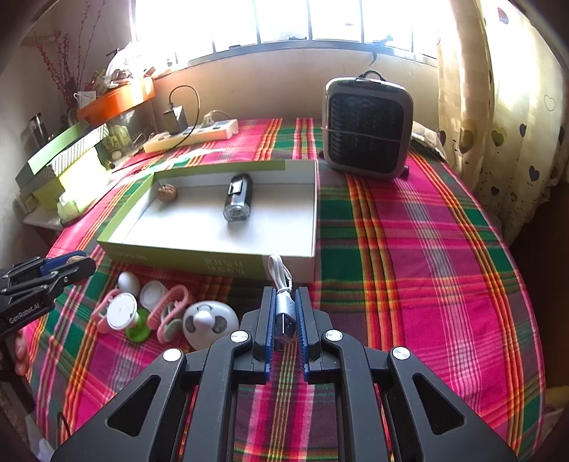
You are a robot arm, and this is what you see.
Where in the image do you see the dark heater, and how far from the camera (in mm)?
(368, 130), 227 millimetres
